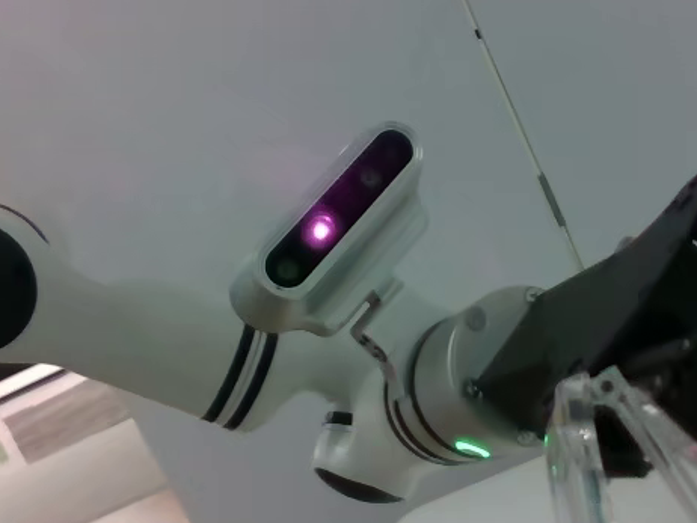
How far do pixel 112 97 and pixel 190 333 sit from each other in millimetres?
337

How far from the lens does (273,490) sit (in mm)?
743

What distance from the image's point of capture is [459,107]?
25.84 inches

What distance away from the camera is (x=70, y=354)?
0.378 m

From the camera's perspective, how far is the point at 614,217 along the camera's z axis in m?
0.665

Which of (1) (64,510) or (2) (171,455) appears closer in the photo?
(2) (171,455)

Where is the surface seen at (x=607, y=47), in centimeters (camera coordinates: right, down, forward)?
(18.3, -15.2, 63.8)

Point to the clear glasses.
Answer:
(589, 495)

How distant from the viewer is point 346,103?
2.177 feet

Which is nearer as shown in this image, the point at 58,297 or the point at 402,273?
the point at 58,297

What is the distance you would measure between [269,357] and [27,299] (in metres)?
0.105

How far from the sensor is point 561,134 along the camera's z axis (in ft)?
2.145

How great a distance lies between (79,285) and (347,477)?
0.148 m

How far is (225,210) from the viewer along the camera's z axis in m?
0.691

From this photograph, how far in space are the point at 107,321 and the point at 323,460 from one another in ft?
0.399

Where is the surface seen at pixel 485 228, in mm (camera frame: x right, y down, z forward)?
(102, -25, 675)

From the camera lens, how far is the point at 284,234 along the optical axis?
1.111ft

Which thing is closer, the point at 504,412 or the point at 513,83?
the point at 504,412
